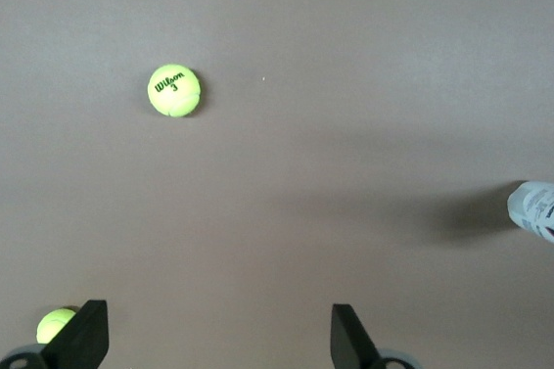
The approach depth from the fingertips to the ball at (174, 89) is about 33.2 cm.
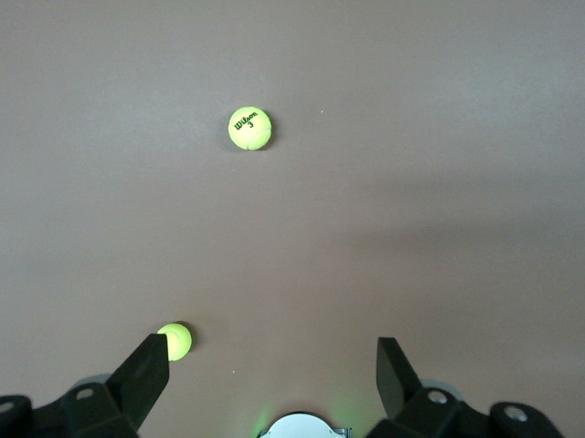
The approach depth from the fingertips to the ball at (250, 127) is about 40.2 cm.
